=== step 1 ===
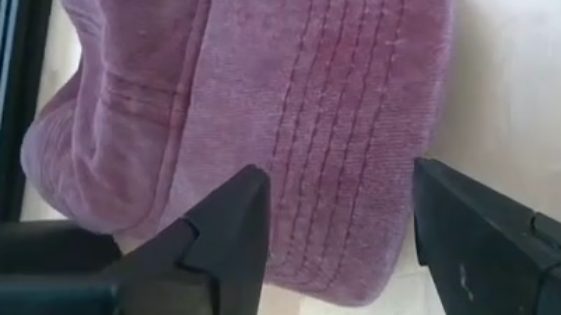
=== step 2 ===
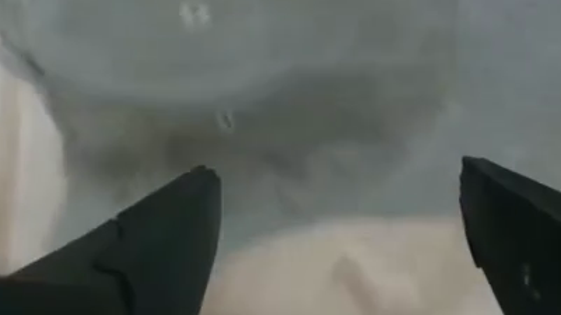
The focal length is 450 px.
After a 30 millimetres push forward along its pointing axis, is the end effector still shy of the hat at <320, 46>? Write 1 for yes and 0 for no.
1
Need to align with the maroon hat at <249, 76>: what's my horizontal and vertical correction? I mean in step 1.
25 millimetres left, 11 millimetres up
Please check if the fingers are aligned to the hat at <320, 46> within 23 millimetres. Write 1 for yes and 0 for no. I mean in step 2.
1
